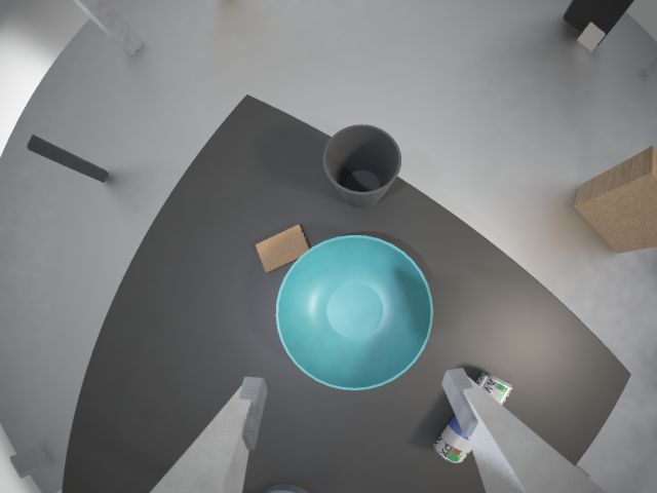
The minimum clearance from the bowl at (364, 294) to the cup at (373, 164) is 4 centimetres.
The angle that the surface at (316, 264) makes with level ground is 53°.
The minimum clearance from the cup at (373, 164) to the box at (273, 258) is 7 centimetres.
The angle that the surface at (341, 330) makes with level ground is 1°.
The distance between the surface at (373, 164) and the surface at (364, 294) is 17 centimetres.
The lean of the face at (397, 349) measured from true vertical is 40°.
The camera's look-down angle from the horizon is 80°.
